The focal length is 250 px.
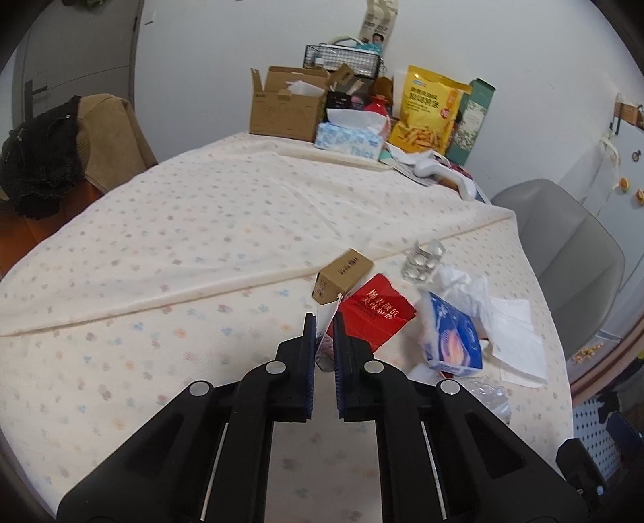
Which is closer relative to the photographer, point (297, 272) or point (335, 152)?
point (297, 272)

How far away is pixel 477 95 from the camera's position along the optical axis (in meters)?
0.61

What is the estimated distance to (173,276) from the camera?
186 mm

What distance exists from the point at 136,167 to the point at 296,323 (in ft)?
1.57

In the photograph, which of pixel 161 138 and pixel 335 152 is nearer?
pixel 335 152

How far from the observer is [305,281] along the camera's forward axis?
220 mm

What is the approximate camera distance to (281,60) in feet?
2.53

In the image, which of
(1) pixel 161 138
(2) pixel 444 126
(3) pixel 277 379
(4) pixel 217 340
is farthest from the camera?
(1) pixel 161 138

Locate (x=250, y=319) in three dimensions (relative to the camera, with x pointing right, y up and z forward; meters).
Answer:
(-0.055, -0.047, 0.180)

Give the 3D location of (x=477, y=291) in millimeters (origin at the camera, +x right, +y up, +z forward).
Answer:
(136, -29, 184)

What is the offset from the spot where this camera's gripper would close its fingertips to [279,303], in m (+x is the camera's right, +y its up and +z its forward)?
(-0.034, -0.002, 0.066)

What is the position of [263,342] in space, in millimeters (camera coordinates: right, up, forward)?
(-42, -61, 168)

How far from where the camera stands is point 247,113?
94.8 cm

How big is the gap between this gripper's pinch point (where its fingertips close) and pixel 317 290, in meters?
0.07

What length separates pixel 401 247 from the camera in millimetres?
274

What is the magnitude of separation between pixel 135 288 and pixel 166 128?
4.607 ft

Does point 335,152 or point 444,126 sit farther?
point 444,126

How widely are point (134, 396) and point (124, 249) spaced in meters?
0.16

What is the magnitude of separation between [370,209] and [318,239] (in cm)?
11.3

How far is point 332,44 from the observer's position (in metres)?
0.65

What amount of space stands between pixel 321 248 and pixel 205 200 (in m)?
0.16

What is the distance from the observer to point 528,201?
501 millimetres

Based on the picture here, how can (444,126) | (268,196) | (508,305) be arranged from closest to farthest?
1. (508,305)
2. (268,196)
3. (444,126)

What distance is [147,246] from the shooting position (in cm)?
20.9

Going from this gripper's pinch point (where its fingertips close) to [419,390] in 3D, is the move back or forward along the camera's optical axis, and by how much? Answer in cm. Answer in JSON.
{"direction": "back", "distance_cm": 6.2}

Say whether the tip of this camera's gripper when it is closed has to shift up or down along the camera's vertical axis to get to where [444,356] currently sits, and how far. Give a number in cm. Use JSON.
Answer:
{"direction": "down", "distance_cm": 2.9}

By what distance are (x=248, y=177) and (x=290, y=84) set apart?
0.35 metres
